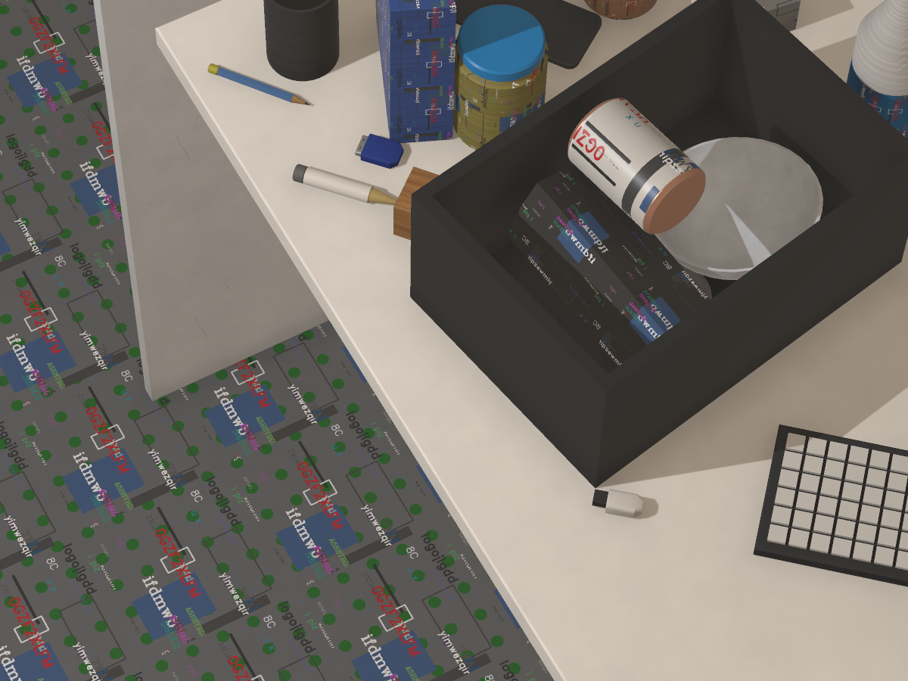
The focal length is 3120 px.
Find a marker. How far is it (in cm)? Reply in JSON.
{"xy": [340, 185], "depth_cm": 292.6}
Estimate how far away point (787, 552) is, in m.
2.734
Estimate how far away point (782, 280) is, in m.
2.733
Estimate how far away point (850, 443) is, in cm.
279.2
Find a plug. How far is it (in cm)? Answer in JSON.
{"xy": [619, 502], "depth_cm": 275.4}
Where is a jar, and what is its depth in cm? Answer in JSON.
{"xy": [497, 72], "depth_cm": 285.4}
